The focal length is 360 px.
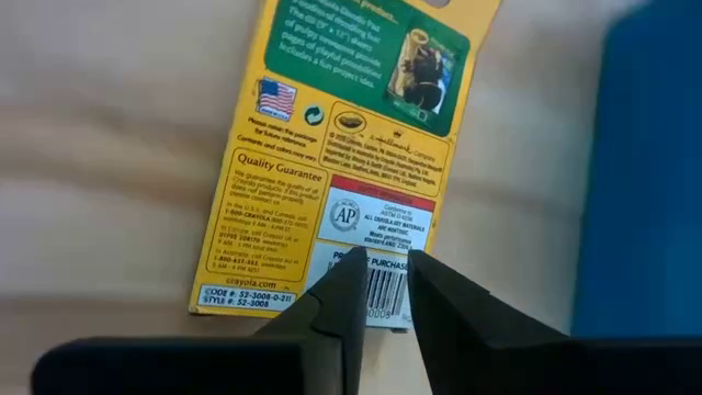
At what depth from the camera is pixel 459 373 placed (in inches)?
2.65

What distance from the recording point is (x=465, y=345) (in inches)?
2.50

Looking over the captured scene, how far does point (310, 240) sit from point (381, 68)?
0.05 metres

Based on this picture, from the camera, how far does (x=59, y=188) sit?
0.249 ft

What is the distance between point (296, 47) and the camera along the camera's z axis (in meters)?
0.09

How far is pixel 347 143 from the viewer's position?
0.10 metres

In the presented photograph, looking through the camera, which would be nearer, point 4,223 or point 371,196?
point 4,223

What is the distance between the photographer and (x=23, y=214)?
2.90 inches

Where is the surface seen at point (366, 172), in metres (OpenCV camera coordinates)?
(0.004, -0.008, 0.106)

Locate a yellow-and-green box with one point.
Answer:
(328,188)

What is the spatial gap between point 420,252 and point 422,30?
6.8cm

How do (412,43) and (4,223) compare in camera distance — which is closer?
(4,223)

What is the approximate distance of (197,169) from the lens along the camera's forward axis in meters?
0.09

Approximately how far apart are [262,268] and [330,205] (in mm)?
26

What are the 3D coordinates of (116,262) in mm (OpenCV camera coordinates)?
(-55, 14, 81)

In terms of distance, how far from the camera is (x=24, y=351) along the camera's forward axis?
77 mm

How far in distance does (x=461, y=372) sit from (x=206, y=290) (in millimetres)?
63

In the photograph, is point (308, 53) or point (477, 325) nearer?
point (477, 325)
